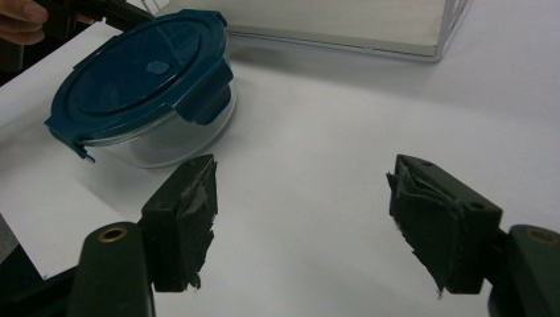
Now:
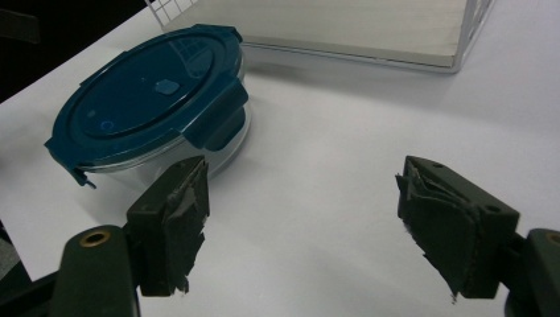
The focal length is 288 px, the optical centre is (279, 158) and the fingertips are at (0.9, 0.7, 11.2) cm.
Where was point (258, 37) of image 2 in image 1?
[245, 27]
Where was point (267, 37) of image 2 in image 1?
[254, 27]
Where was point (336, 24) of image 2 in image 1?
[322, 14]
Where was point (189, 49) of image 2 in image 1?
[177, 33]
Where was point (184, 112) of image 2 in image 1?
[174, 89]
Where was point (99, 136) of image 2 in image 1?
[95, 113]
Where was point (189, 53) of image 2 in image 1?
[177, 36]
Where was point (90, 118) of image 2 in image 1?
[86, 96]
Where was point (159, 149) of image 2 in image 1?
[152, 123]
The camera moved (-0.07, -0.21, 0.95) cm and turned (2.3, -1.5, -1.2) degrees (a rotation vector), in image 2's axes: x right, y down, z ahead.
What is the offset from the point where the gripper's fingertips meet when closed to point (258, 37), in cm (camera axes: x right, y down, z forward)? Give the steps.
Match in image 1: (245, 27)
Lens distortion: small
With the camera's turn undone = (245, 27) rotated by (-2.3, 1.5, 1.2) degrees = (256, 40)
Disparity in y = 40 - 37 = 3 px, too small to triangulate
Depth ≈ 32.0 cm
Right of the camera = (x - centre x) × depth / focal length = (258 - 279) × 32.0 / 288 = -2.3 cm
Down from the camera = (y - centre y) × depth / focal length = (37 - 158) × 32.0 / 288 = -13.4 cm
From the fingertips = (right, down, depth) - fingertips = (-2.3, -13.4, 32.0) - (0.9, 0.7, 11.2) = (-3.2, -14.1, 20.8) cm
Between the fingers? no
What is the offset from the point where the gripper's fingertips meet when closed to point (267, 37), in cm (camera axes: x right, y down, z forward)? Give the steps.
Match in image 1: (254, 27)
Lens distortion: small
With the camera's turn undone = (254, 27) rotated by (-2.3, 1.5, 1.2) degrees = (265, 41)
Disparity in y = 41 - 37 = 4 px, too small to triangulate
Depth ≈ 31.2 cm
Right of the camera = (x - centre x) × depth / focal length = (267 - 279) × 31.2 / 288 = -1.3 cm
Down from the camera = (y - centre y) × depth / focal length = (37 - 158) × 31.2 / 288 = -13.1 cm
From the fingertips = (right, down, depth) - fingertips = (-1.3, -13.1, 31.2) - (0.9, 0.7, 11.2) = (-2.2, -13.8, 20.0) cm
Between the fingers? no
